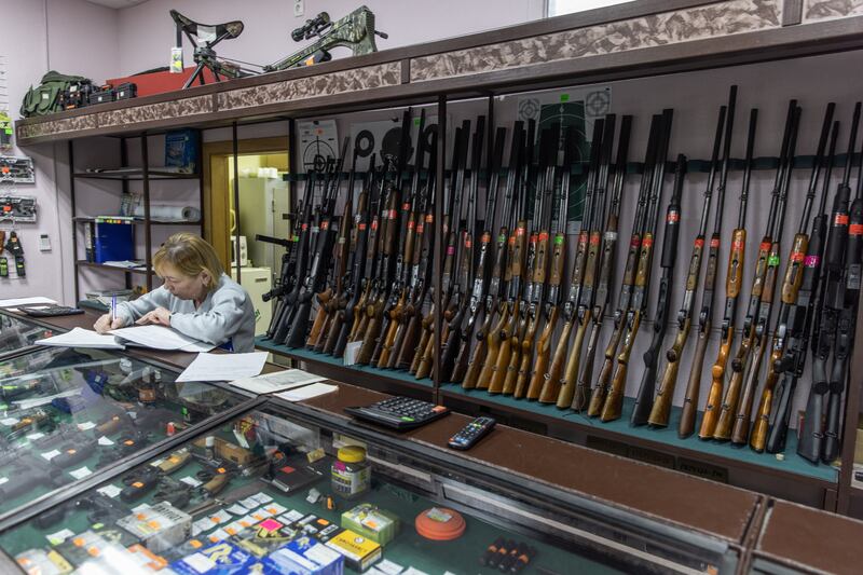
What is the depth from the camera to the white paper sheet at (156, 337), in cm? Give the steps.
Edge pixels: (111, 332), (214, 346)
Physical size parallel to the image plane ≈ 33.4 cm
Size in the image = √((214 - 111)² + (346 - 332)²) = 104 px
Focal length ≈ 560 px
Depth = focal length · physical size / size in the image = 560 · 33.4 / 104 = 179.8 cm
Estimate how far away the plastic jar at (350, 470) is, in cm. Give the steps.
Edge pixels: (350, 444), (350, 497)
Physical size parallel to the image plane ≈ 9.9 cm
Size in the image = 497 - 444 = 53 px
Depth = focal length · physical size / size in the image = 560 · 9.9 / 53 = 104.6 cm
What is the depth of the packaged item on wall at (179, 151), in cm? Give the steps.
Edge pixels: (186, 129), (186, 172)
Physical size parallel to the image plane ≈ 32.7 cm
Size in the image = 172 - 129 = 43 px
Depth = focal length · physical size / size in the image = 560 · 32.7 / 43 = 425.9 cm
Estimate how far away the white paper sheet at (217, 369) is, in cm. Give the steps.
Edge pixels: (176, 381), (268, 353)
Physical size parallel to the image plane ≈ 25.7 cm
Size in the image = √((268 - 176)² + (381 - 353)²) = 96 px
Depth = focal length · physical size / size in the image = 560 · 25.7 / 96 = 149.9 cm
